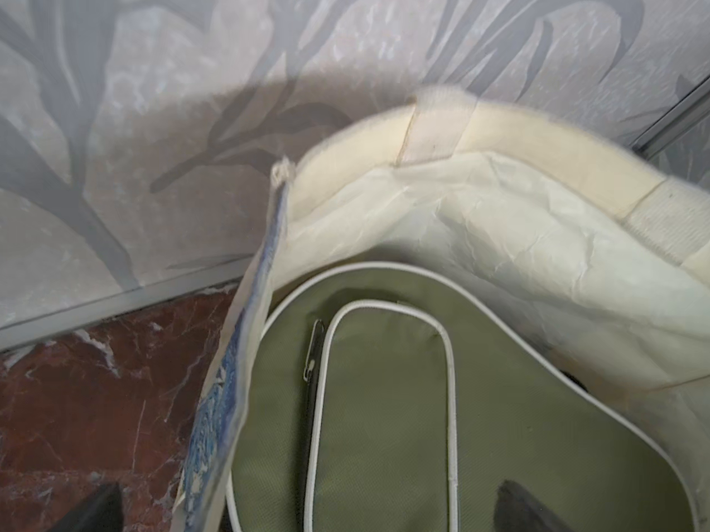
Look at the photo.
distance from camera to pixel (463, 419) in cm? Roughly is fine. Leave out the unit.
22

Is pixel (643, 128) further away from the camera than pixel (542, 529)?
yes

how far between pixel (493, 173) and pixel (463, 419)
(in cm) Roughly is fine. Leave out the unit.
14

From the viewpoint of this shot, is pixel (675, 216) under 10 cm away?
no

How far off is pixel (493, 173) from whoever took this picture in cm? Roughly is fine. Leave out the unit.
25

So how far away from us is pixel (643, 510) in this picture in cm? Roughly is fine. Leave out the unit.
24

